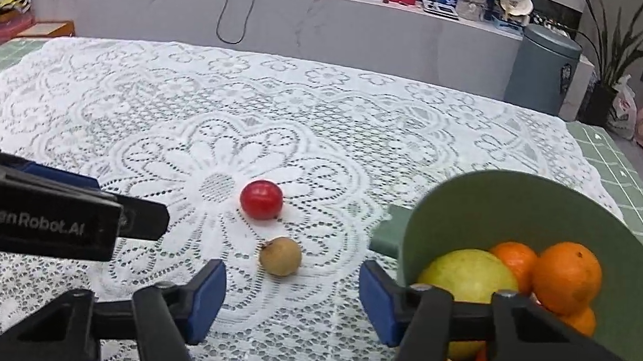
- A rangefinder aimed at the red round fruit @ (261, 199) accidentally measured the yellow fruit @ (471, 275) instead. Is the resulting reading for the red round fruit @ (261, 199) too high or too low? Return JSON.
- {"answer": "too low"}
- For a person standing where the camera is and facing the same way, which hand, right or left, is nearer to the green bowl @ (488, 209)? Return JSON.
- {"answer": "right"}
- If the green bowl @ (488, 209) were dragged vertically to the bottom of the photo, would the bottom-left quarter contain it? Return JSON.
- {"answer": "no"}
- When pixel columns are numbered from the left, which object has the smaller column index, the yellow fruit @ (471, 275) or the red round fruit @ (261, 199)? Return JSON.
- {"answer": "the red round fruit"}
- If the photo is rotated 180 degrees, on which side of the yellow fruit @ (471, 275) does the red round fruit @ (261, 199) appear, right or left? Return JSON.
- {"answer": "right"}
